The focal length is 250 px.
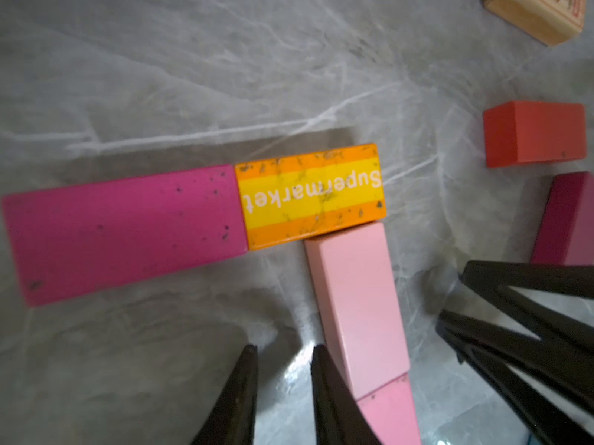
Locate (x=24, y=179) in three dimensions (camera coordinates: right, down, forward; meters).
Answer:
(-0.084, -0.012, 0.072)

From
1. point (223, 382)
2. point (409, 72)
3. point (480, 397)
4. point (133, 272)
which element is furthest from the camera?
point (480, 397)

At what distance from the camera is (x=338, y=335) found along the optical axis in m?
0.096

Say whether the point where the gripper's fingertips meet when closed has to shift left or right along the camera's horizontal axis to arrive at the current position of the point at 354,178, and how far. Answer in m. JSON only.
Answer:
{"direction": "right", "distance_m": 0.027}

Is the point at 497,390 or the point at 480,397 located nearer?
the point at 497,390

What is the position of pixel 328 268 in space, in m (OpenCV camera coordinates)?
(0.011, 0.016, 0.093)

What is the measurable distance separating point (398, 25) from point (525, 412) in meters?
0.164

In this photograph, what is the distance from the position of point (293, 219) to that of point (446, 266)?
94mm

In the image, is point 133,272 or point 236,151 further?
point 236,151

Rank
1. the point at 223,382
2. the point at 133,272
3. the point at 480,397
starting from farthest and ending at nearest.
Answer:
the point at 480,397, the point at 223,382, the point at 133,272

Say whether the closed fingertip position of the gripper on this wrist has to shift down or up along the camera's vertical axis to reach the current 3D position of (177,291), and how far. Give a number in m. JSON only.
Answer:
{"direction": "up", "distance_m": 0.026}

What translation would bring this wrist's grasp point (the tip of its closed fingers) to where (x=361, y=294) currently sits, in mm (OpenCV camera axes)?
(30, -23, 3)

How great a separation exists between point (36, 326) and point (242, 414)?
6.9 cm

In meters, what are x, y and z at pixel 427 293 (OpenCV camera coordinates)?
(0.065, 0.033, 0.130)

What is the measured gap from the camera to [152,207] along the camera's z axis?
71 mm

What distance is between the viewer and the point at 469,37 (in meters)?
0.138

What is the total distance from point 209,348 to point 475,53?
19.0cm

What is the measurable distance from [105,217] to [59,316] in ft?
0.124

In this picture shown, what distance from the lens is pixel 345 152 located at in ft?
0.312

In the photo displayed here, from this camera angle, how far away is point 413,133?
0.412 feet

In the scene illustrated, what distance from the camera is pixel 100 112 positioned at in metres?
0.078

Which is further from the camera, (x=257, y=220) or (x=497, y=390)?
(x=497, y=390)

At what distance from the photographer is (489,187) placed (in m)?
0.145

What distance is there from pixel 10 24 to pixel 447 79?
17.6 centimetres

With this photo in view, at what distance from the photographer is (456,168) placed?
5.36 inches

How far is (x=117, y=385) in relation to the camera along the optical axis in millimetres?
81

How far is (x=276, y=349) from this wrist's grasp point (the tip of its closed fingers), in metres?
0.007
